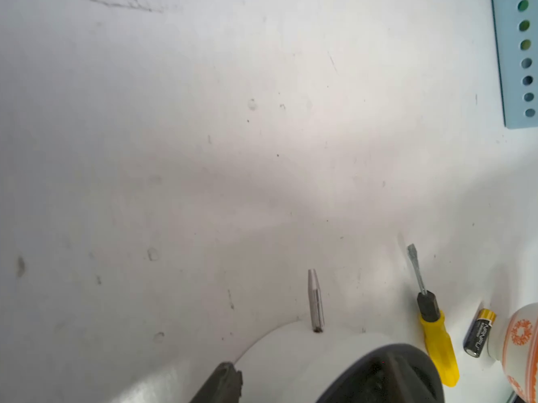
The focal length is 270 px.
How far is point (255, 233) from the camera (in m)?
0.13
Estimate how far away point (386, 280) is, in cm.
19.8
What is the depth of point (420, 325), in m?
0.23
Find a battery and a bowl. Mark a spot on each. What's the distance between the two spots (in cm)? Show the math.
Battery: at (480, 333), depth: about 28.9 cm
Bowl: at (535, 351), depth: about 25.0 cm
Offset in the image plane: about 2.2 cm
Depth offset = 28.9 - 25.0 = 3.9 cm
Straight-line distance = sqrt(offset in the image plane^2 + depth offset^2) = sqrt(2.2^2 + 3.9^2) = 4.5 cm
